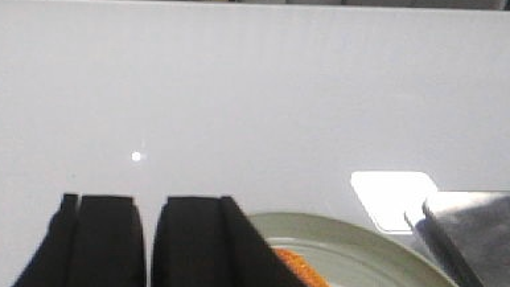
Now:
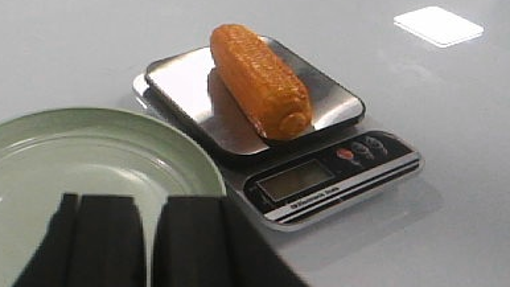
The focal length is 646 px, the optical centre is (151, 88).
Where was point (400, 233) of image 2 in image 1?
out of view
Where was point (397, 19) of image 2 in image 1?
out of view
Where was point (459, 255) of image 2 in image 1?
out of view
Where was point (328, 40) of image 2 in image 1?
out of view
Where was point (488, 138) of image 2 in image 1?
out of view
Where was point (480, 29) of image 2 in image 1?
out of view
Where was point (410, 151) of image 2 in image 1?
out of view
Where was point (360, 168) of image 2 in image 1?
out of view
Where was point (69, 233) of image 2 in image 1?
on the gripper
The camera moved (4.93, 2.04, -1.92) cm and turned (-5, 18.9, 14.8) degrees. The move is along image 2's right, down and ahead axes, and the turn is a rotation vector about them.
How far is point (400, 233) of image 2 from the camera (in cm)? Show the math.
Same point in image 1: out of view, so can't triangulate
Depth by eye: about 44.5 cm
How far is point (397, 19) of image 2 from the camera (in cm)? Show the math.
Same point in image 1: out of view, so can't triangulate
Depth by eye: about 71.5 cm
